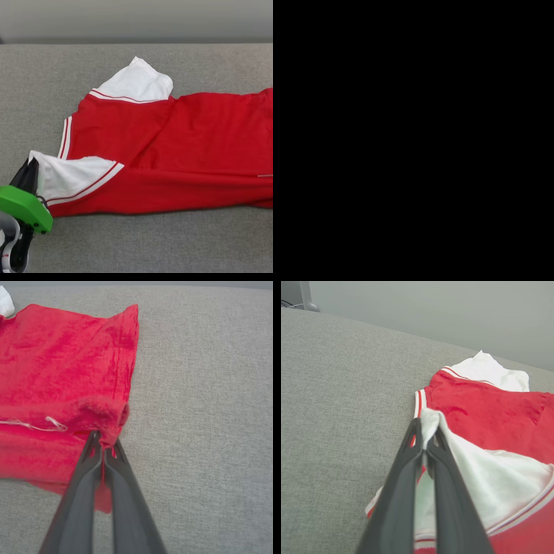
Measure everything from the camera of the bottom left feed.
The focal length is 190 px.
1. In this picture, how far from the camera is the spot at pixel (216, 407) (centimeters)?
Roughly 20.2 centimeters
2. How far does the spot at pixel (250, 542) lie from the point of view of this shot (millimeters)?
Roughly 155 millimeters
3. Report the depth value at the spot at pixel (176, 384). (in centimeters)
Roughly 21.1 centimeters
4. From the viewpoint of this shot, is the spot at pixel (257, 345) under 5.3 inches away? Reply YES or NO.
NO
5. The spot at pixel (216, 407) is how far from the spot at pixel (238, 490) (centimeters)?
Roughly 7.6 centimeters
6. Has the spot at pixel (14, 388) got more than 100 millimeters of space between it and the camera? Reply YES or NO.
YES
